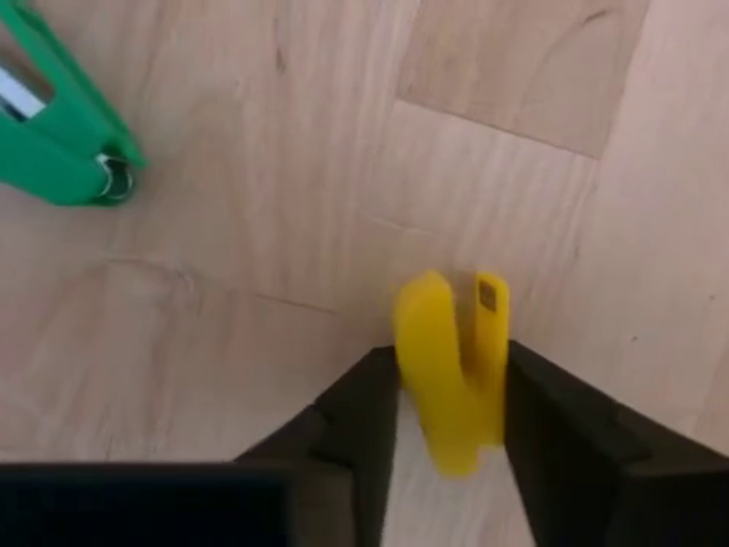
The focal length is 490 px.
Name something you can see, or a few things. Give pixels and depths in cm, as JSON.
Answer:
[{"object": "green stapler", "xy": [17, 125], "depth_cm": 8.1}, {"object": "small yellow stapler", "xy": [448, 369], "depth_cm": 9.2}]

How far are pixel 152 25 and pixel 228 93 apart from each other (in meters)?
0.018

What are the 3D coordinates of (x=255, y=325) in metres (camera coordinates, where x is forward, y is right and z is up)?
(0.105, -0.023, -0.011)

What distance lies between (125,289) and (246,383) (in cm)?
3.1

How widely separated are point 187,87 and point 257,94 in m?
0.013

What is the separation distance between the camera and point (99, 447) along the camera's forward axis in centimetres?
10.6

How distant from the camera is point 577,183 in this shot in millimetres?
107

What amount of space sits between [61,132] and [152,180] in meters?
0.019

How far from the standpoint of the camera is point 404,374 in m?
0.093

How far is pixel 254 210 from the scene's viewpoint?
0.334 ft

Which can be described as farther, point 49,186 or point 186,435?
point 186,435

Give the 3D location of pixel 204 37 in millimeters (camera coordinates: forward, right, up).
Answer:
(96, -31, 45)

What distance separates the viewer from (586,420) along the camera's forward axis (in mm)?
66

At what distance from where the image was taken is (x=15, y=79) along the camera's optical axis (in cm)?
8.2

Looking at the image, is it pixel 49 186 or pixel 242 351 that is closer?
pixel 49 186

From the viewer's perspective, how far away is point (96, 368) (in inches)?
4.08

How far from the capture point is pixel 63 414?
10.4 cm
